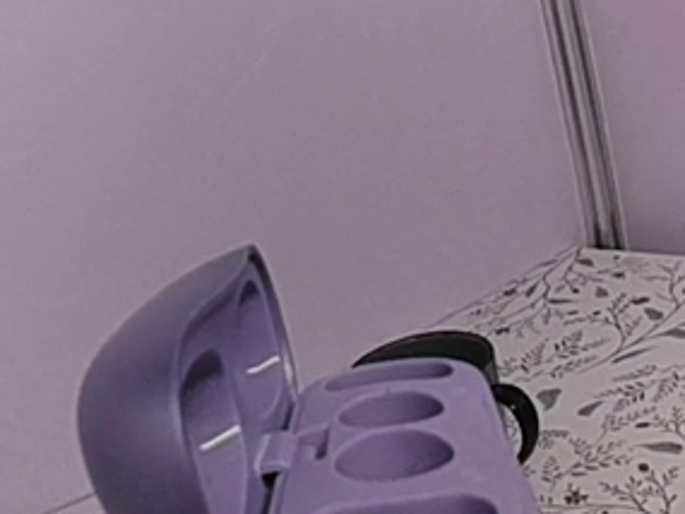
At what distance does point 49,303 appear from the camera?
575 mm

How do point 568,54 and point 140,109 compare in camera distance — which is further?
point 568,54

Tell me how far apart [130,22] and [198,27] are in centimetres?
5.7

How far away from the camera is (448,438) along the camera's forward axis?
3.64 inches

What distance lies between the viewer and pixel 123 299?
60.8 cm

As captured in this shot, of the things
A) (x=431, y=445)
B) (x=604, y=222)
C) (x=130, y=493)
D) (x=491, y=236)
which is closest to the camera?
(x=130, y=493)

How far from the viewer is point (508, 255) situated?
2.737ft

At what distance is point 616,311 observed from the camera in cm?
69.6

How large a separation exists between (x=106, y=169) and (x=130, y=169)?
19mm

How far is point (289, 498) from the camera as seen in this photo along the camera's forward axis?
0.273ft

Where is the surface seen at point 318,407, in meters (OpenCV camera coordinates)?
(-0.003, 0.020, 0.109)

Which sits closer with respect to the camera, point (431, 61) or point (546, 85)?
point (431, 61)

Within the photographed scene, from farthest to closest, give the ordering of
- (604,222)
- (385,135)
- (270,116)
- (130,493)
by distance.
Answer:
1. (604,222)
2. (385,135)
3. (270,116)
4. (130,493)

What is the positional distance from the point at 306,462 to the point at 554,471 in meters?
0.437

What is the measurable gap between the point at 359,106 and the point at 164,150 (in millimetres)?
186

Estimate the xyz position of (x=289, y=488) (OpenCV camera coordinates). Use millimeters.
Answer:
(-6, 25, 86)

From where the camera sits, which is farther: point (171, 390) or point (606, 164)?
point (606, 164)

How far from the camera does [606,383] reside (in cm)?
58.2

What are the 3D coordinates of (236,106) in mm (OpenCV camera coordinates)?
(-85, -119, 643)

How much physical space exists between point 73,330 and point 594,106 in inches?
23.00

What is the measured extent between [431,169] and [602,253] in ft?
0.728

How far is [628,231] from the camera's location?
883mm

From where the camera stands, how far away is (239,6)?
63.2 cm
